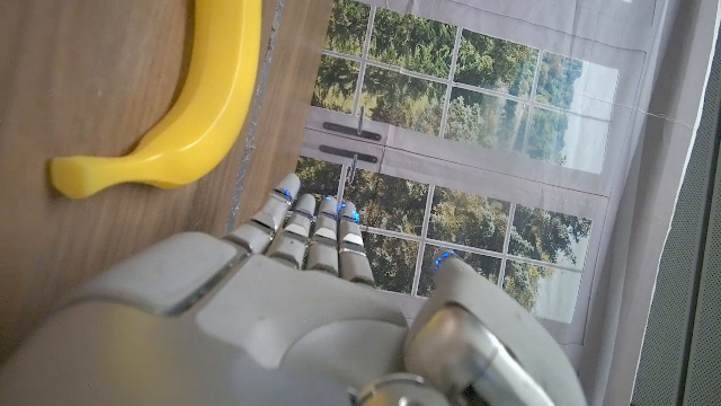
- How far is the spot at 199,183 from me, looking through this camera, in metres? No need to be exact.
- The camera is 0.19 metres from the spot at 199,183.
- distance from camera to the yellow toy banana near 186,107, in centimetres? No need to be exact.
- Maybe 14 centimetres.
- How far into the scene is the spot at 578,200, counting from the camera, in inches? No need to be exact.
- Looks like 23 inches.
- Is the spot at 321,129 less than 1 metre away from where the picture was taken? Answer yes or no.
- Yes
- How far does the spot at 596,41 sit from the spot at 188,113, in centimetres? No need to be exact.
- Around 83 centimetres, point to point.
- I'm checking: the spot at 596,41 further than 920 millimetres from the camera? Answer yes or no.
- No
